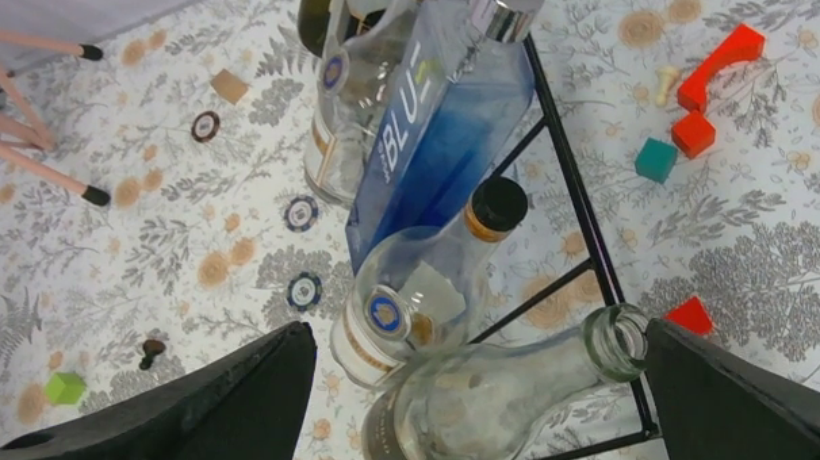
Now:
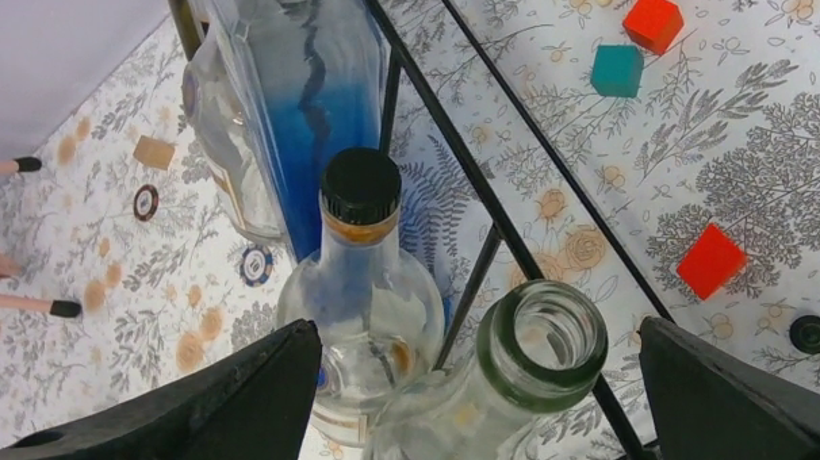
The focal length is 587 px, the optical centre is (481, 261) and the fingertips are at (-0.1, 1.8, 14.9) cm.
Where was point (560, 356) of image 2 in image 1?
[632, 350]
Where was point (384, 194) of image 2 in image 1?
[516, 214]
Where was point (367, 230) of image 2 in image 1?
[492, 234]
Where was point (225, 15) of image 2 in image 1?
[440, 59]
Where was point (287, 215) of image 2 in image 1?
[395, 198]
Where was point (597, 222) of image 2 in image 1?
[608, 269]
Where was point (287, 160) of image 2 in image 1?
[420, 159]
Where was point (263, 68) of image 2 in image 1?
[445, 99]
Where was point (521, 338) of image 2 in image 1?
[613, 334]
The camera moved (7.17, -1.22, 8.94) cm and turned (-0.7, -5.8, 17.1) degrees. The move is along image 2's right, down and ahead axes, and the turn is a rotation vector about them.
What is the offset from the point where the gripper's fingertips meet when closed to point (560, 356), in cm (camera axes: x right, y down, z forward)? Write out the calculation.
Same point in image 1: (632, 350)
Lens distortion: small
Without the rotation = (632, 350) rotated by (0.7, 5.8, -17.1) degrees = (716, 287)
Shift in x = 716 - 560 = 156 px
Pixels from centre = 716 - 481 = 235 px
Depth = (focal length * move right - pixels from centre * move ahead) / shift = (587 * 7.17 - 235 * 8.94) / 156 = (4208.79 - 2100.9) / 156 = 2107.89 / 156 = 13.5 cm
Right of the camera = (x - centre x) * depth / focal length = (560 - 481) * 13.5 / 587 = 1.8 cm
Down from the camera = (y - centre y) * depth / focal length = (356 - 261) * 13.5 / 587 = 2.2 cm
From the fingertips = (right, down, depth) - fingertips = (1.8, 2.2, 13.5) - (-0.1, 1.8, 14.9) = (1.9, 0.4, -1.4) cm
If I closed now, would that point be between the fingertips? yes
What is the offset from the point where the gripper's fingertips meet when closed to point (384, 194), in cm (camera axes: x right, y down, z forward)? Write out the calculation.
Same point in image 1: (516, 214)
Lens distortion: small
Without the rotation = (516, 214) rotated by (0.7, 5.8, -17.1) degrees = (559, 189)
Shift in x = 559 - 384 = 175 px
Pixels from centre = 559 - 481 = 78 px
Depth = (focal length * move right - pixels from centre * move ahead) / shift = (587 * 7.17 - 78 * 8.94) / 175 = (4208.79 - 697.32) / 175 = 3511.47 / 175 = 20.1 cm
Right of the camera = (x - centre x) * depth / focal length = (384 - 481) * 20.1 / 587 = -3.3 cm
Down from the camera = (y - centre y) * depth / focal length = (194 - 261) * 20.1 / 587 = -2.3 cm
From the fingertips = (right, down, depth) - fingertips = (-3.3, -2.3, 20.1) - (-0.1, 1.8, 14.9) = (-3.2, -4.1, 5.2) cm
If I closed now, would that point be between the fingertips? no
